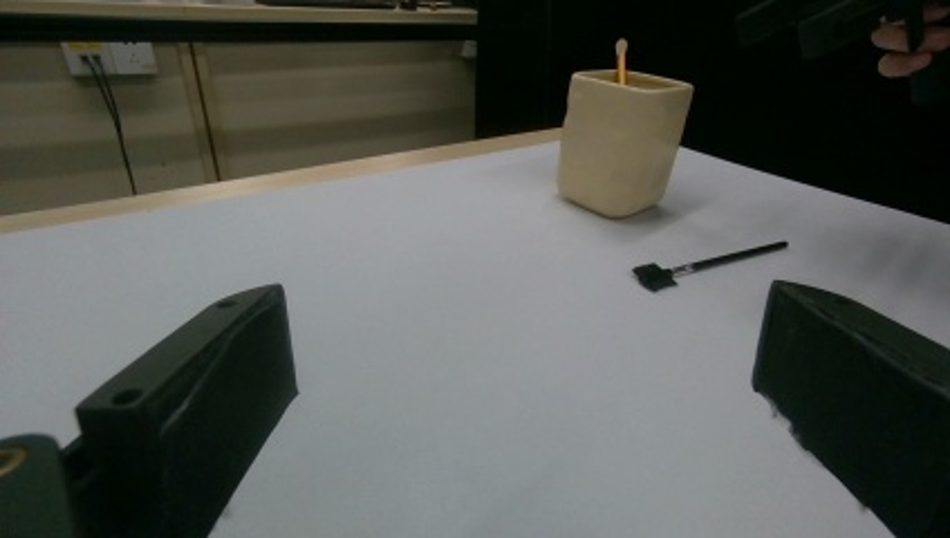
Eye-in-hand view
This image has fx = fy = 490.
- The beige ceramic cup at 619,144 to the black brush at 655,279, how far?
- ~0.12 metres.
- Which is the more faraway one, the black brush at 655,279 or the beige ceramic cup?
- The beige ceramic cup.
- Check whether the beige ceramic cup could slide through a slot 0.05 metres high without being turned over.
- Nope.
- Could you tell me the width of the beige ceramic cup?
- ~0.09 metres.
